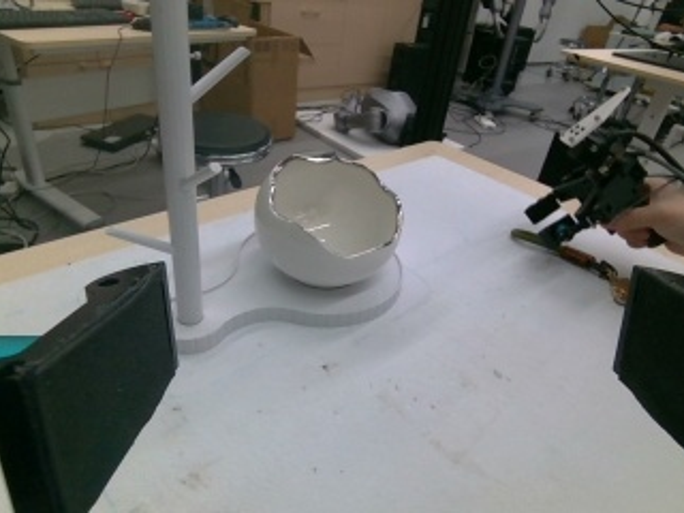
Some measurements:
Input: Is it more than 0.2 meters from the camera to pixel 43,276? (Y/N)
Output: Y
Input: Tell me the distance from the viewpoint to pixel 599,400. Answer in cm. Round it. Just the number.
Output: 38
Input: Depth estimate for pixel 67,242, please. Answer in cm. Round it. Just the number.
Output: 49
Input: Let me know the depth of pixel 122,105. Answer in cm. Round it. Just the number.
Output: 193
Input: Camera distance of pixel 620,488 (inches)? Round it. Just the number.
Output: 12
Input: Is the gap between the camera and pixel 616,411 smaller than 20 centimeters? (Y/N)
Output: N
